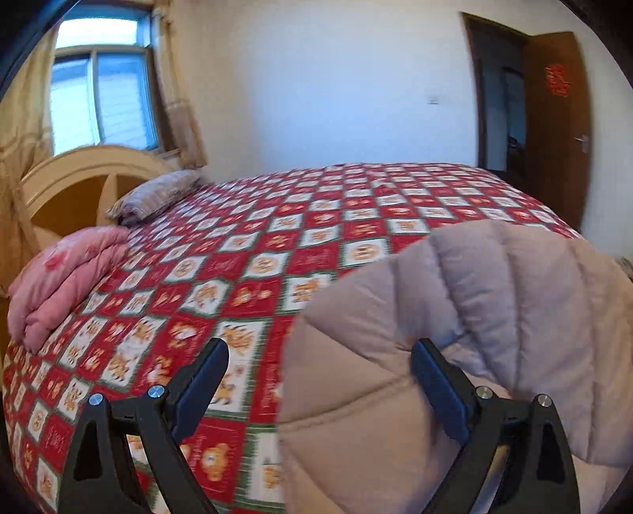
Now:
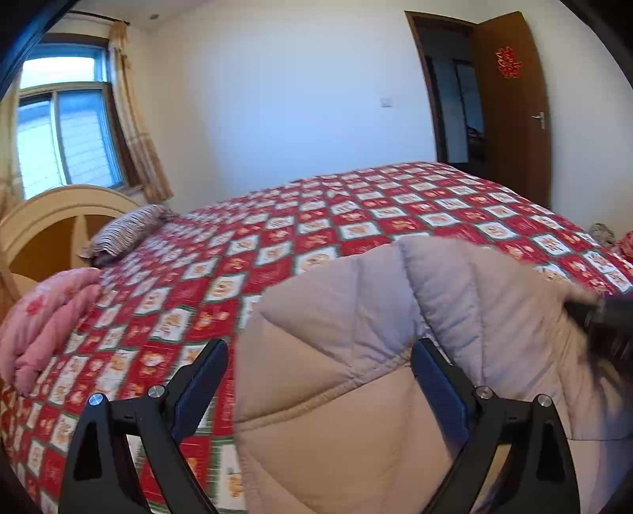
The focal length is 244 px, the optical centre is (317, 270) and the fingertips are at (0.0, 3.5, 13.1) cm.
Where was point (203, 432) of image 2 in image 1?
[238, 417]
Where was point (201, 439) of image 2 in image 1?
[235, 425]
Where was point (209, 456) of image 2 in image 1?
[243, 444]
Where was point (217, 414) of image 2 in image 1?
[255, 399]
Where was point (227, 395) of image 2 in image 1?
[268, 381]
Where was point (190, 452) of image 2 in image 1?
[222, 437]
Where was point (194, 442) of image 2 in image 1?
[227, 427]
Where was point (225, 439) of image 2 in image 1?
[263, 427]
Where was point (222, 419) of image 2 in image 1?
[261, 405]
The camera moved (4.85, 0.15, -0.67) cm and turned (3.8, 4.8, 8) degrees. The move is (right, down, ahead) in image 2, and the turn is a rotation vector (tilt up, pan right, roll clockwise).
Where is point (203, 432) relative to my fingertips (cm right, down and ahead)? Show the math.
Match in image 1: (238, 417)
Lens distortion: too large to triangulate
Depth ≈ 20.4 cm
Right of the camera ≈ -12.7 cm
Down from the camera ≈ 18.0 cm
Offset = (right, down, depth) − fingertips = (-12.7, 18.0, 20.4) − (0.0, 3.5, 13.1) = (-12.7, 14.5, 7.3) cm
If I closed now, would that point be between the fingertips? no
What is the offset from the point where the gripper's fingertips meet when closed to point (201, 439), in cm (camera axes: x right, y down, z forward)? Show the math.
Match in image 1: (235, 425)
Lens distortion: too large to triangulate
Depth ≈ 19.6 cm
Right of the camera ≈ -12.7 cm
Down from the camera ≈ 18.5 cm
Offset = (right, down, depth) − fingertips = (-12.7, 18.5, 19.6) − (0.0, 3.5, 13.1) = (-12.7, 15.0, 6.5) cm
If I closed now, would that point be between the fingertips? no
